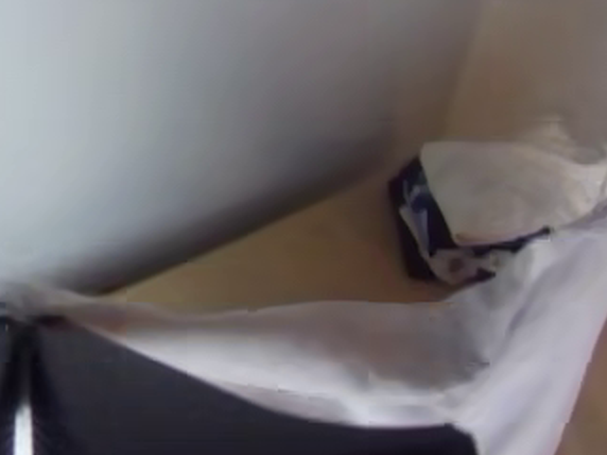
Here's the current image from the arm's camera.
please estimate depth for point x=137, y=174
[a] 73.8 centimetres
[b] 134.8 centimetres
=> a
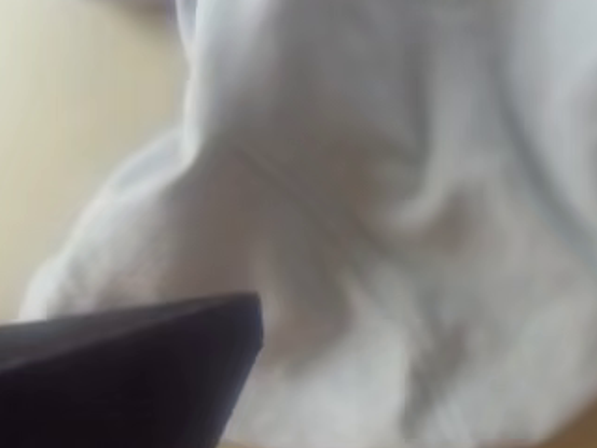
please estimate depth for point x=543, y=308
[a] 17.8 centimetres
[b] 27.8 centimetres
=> a
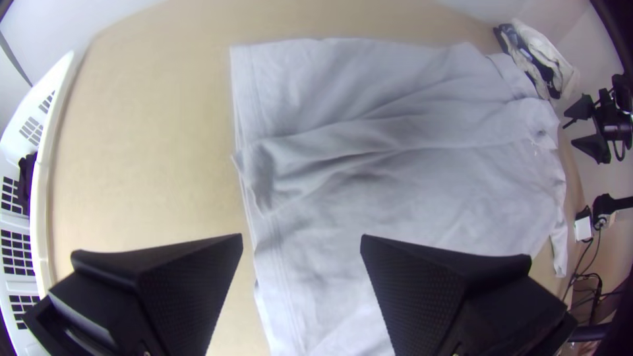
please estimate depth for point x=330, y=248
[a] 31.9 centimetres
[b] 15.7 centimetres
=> b
